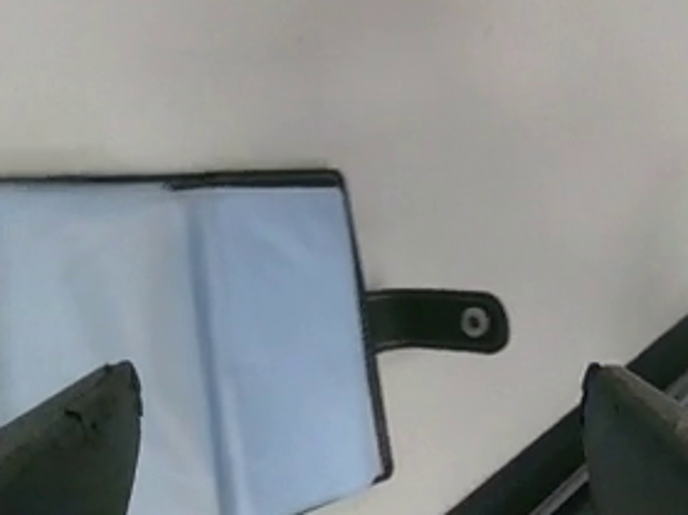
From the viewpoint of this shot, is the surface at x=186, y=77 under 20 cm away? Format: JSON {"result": false}
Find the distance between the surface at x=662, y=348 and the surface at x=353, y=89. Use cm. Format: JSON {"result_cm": 26.1}
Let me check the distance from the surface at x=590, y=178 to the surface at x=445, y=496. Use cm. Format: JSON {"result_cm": 18.7}
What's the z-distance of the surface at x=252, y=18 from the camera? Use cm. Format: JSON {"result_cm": 30.1}
